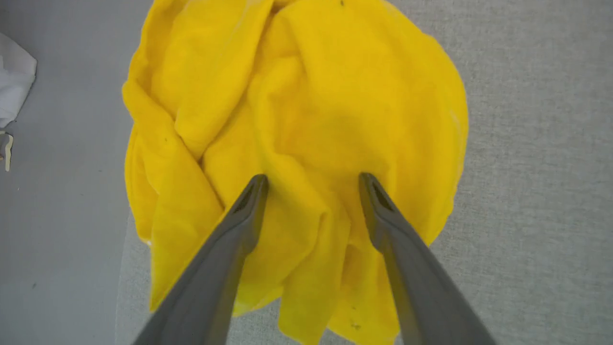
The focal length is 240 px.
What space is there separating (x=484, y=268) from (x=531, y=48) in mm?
131

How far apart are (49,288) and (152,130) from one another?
966 millimetres

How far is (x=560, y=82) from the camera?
0.125m

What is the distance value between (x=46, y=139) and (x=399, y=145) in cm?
109.5

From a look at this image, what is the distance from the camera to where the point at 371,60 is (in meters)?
0.115

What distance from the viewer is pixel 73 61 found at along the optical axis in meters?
0.754

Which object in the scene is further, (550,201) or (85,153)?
(85,153)

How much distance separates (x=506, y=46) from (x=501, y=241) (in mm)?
115

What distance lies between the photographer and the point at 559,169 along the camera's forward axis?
120 mm

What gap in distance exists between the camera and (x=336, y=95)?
11.2 centimetres

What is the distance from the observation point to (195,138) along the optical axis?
0.126m

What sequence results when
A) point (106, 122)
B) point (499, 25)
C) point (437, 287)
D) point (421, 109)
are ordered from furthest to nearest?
1. point (106, 122)
2. point (499, 25)
3. point (421, 109)
4. point (437, 287)

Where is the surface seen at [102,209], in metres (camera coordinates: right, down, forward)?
(-0.578, 0.129, 0.654)

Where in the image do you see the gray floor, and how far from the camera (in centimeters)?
(48,215), 69.8 centimeters

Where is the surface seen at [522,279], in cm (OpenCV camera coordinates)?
(11.6, 6.1, 11.8)

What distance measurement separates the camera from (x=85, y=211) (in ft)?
2.190

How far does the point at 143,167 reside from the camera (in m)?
0.134

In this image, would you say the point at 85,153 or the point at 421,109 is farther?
the point at 85,153

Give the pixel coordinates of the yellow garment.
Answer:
(312,96)
